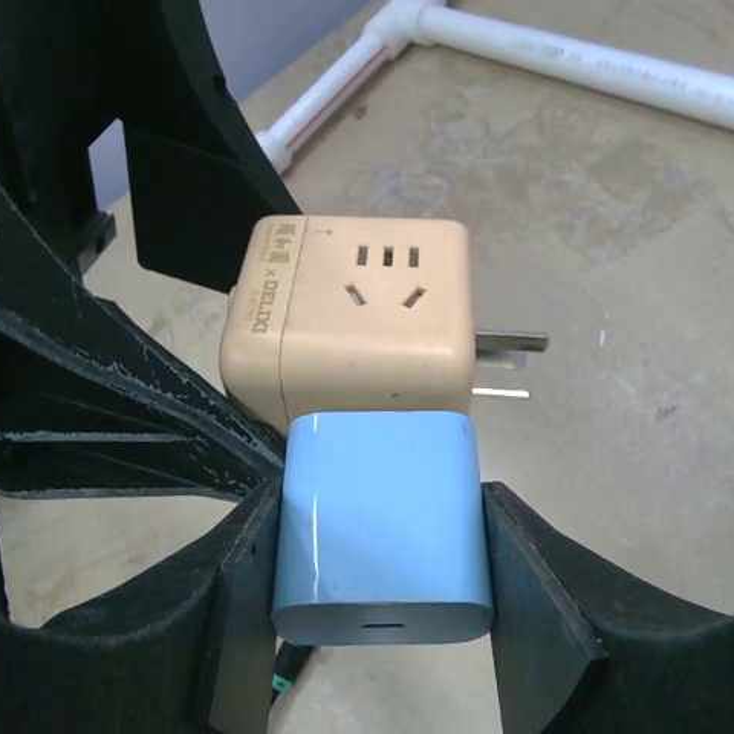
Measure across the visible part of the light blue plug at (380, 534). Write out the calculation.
Physical size ≈ 4.6 cm
Edges: (378, 411), (383, 642)
Apparent size = √((383 − 378)² + (642 − 411)²) = 231 px
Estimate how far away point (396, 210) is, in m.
0.452
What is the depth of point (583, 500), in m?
0.307
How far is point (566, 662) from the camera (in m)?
0.074
